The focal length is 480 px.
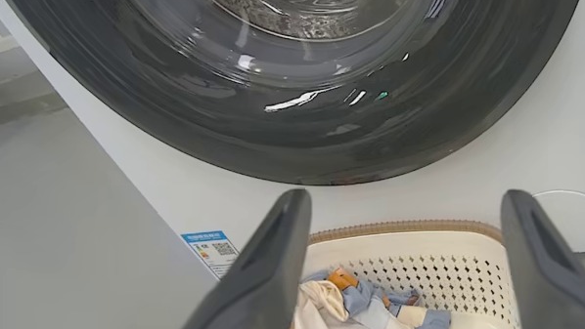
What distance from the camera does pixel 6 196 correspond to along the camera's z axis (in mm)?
1322

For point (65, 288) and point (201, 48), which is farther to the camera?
point (65, 288)

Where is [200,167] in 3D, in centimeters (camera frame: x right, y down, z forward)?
(-9.8, 0.3, 56.1)

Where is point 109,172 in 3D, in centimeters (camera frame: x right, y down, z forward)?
(-40.8, 1.5, 119.8)

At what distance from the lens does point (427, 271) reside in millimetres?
521

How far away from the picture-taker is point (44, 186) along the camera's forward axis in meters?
1.27

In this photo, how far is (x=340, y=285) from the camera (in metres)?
0.51

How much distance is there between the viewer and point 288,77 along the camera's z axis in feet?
1.53

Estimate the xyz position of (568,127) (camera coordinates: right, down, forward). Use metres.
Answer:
(0.250, -0.032, 0.396)

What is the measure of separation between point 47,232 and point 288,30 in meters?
0.84

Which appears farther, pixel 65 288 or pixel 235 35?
pixel 65 288

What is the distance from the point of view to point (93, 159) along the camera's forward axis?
128.5 centimetres

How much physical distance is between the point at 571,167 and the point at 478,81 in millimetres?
163

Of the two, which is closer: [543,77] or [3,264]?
[543,77]

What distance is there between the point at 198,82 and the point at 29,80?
59.39 inches

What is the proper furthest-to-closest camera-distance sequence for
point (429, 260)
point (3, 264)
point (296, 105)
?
point (3, 264) > point (429, 260) > point (296, 105)

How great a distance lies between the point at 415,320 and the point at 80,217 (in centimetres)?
80.1

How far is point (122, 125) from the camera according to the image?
21.51 inches

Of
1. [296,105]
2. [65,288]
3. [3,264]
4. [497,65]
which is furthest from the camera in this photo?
[3,264]

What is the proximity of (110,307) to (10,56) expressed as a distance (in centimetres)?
120.8

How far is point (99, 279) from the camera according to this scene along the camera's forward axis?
2.928 feet

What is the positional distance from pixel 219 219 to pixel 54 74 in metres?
0.24

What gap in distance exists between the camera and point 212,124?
1.565ft
